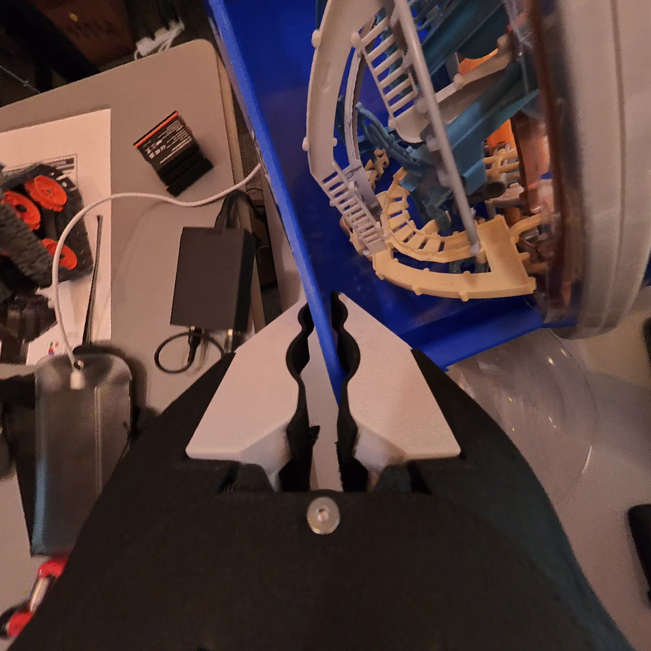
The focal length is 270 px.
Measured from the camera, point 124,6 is 1373 millimeters away.
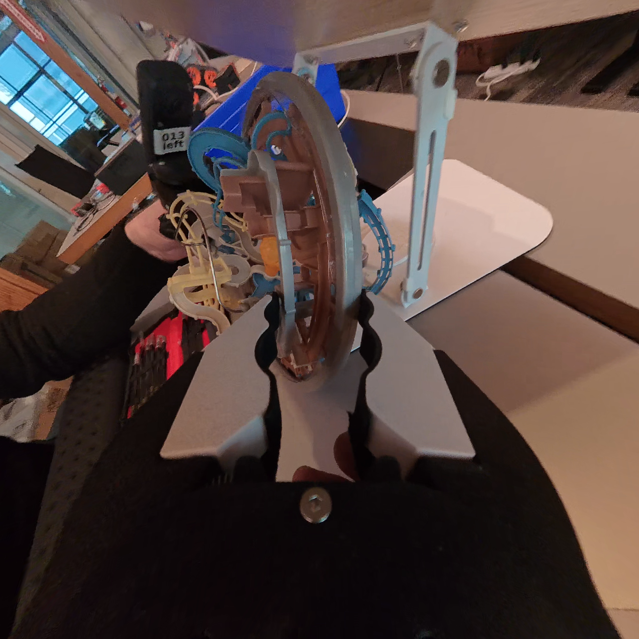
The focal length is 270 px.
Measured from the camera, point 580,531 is 133 millimeters away.
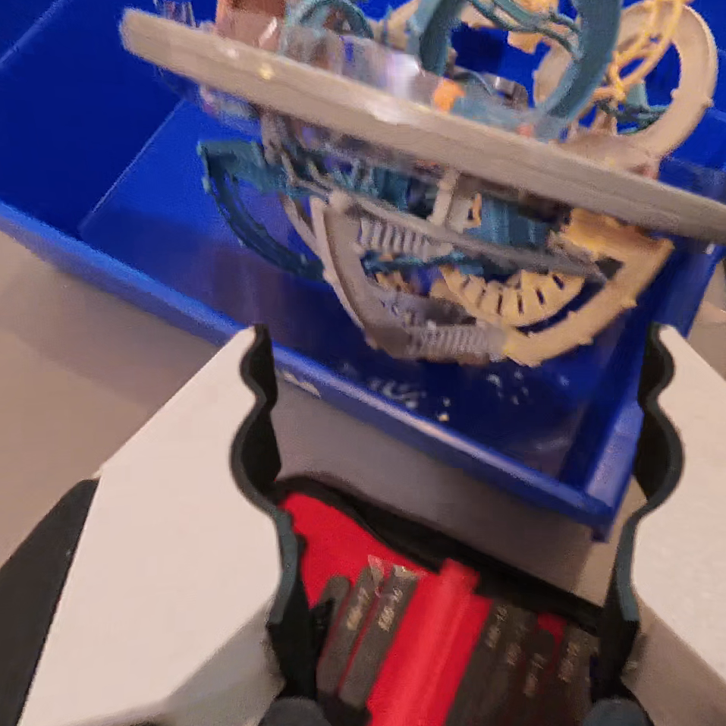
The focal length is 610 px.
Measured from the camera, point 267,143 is 197 millimeters away.
